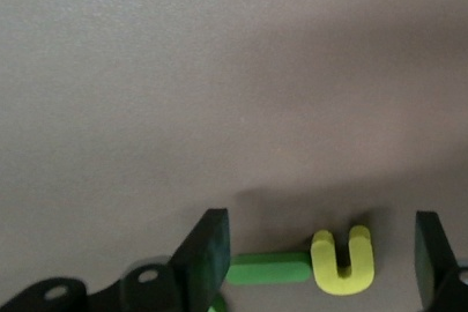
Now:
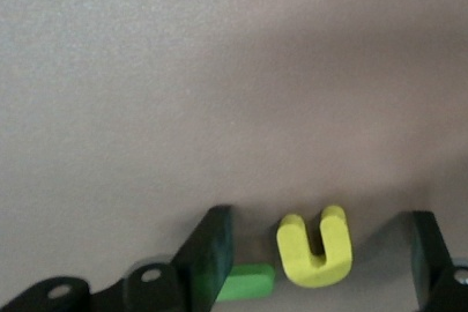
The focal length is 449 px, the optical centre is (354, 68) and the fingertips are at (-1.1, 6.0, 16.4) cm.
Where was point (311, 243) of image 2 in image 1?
[339, 256]
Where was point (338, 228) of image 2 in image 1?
[363, 246]
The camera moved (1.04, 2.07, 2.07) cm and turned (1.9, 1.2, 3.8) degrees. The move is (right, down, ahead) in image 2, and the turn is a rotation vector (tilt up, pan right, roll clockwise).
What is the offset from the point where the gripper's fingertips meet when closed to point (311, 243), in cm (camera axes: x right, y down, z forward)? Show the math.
In image 1: (339, 256)
Lens distortion: small
With the camera's turn undone = (339, 256) rotated by (-1.9, -1.2, -3.8) degrees = (342, 275)
Disparity in y = 275 − 243 = 32 px
Pixels from centre = 275 − 68 = 207 px
Depth = (focal length × move down − pixels from centre × move ahead) ÷ disparity = (449 × 2.07 − 207 × 2.07) ÷ 32 = (929.43 − 428.49) ÷ 32 = 500.94 ÷ 32 = 15.7 cm
Right of the camera = (x − centre x) × depth ÷ focal length = (311 − 354) × 15.7 ÷ 449 = -1.5 cm
Down from the camera = (y − centre y) × depth ÷ focal length = (243 − 68) × 15.7 ÷ 449 = 6.1 cm
Offset = (right, down, depth) − fingertips = (-1.5, 6.1, 15.7) − (-1.1, 6.0, 16.4) = (-0.4, 0.1, -0.7) cm
Would the fingertips close on that exact spot? yes
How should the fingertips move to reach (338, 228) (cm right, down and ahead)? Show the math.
In image 1: (363, 246)
Lens distortion: small
With the camera's turn undone = (363, 246) rotated by (-1.9, -1.2, -3.8) degrees = (366, 263)
Disparity in y = 263 − 228 = 35 px
Pixels from centre = 263 − 68 = 195 px
Depth = (focal length × move down − pixels from centre × move ahead) ÷ disparity = (449 × 2.07 − 195 × 2.07) ÷ 35 = (929.43 − 403.65) ÷ 35 = 525.78 ÷ 35 = 15.0 cm
Right of the camera = (x − centre x) × depth ÷ focal length = (338 − 354) × 15.0 ÷ 449 = -0.5 cm
Down from the camera = (y − centre y) × depth ÷ focal length = (228 − 68) × 15.0 ÷ 449 = 5.3 cm
Offset = (right, down, depth) − fingertips = (-0.5, 5.3, 15.0) − (-1.1, 6.0, 16.4) = (0.6, -0.7, -1.4) cm
Would the fingertips close on that exact spot? yes
